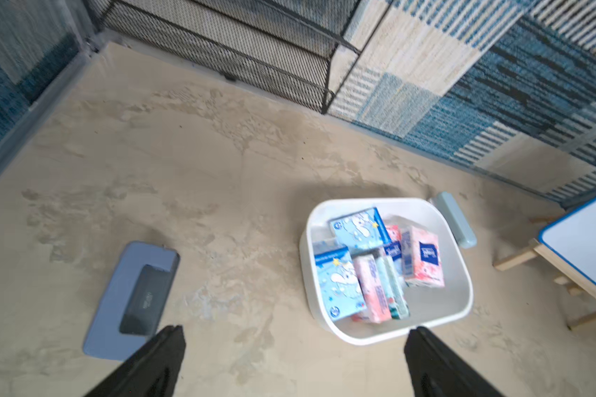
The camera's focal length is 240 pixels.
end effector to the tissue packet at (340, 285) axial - 14.7 centimetres
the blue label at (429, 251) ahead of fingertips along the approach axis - 21.8 centimetres
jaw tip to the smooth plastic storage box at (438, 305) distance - 32.8 centimetres
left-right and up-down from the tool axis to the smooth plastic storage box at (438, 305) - 20.2 centimetres to the right and 18.7 centimetres down
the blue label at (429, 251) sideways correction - 19.4 centimetres to the right
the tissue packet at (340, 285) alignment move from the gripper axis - 5.0 centimetres to the right and 12.0 centimetres down
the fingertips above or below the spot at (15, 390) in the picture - above
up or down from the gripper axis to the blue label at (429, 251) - down
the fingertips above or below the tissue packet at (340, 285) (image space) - below
